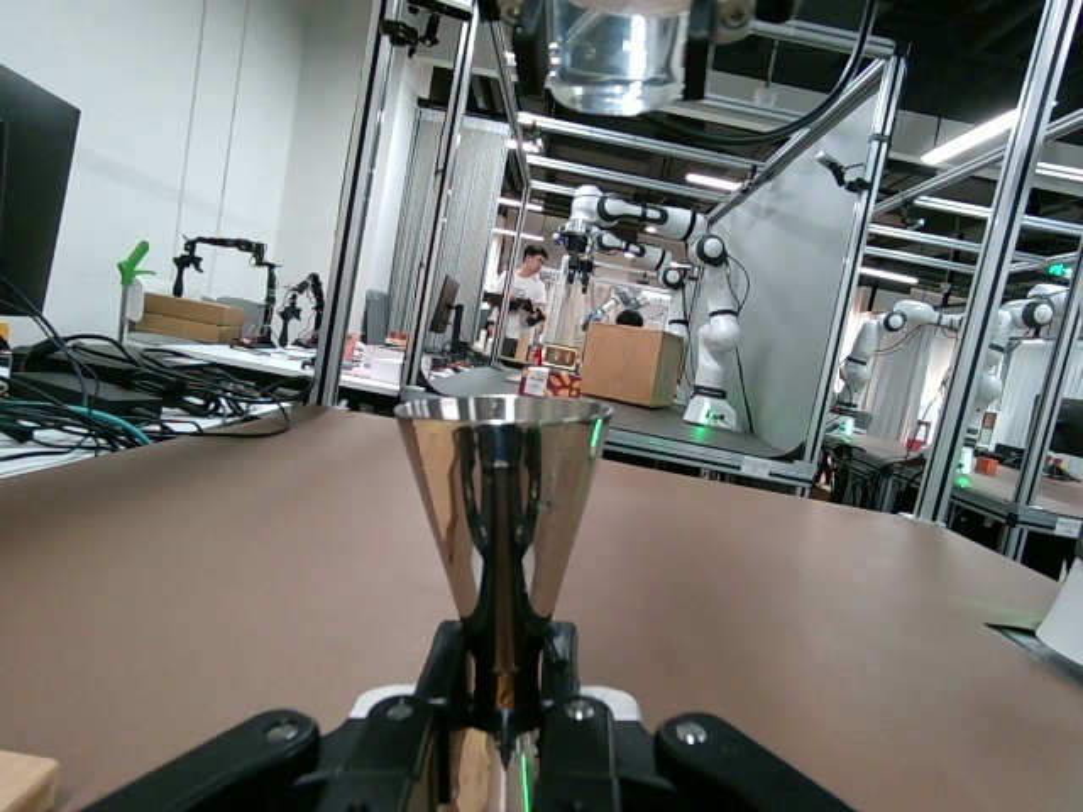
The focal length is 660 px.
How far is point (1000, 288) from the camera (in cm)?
118.0
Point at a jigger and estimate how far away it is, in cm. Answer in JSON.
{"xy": [505, 508], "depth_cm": 12.3}
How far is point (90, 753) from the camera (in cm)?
26.5
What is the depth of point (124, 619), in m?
0.37
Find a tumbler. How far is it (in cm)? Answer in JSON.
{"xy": [620, 53], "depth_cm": 28.8}
